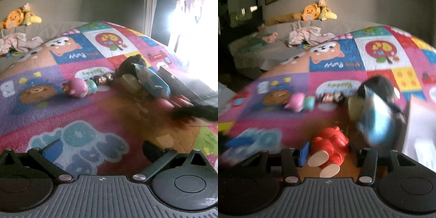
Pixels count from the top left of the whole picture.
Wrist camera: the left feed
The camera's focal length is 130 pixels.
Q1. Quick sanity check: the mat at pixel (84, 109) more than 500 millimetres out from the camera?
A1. no

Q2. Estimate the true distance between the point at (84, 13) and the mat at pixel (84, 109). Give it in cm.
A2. 137.0 centimetres

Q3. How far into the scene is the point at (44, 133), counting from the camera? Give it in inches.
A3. 6.2 inches

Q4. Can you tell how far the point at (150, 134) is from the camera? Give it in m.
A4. 0.199 metres

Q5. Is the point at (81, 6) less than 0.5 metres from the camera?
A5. no

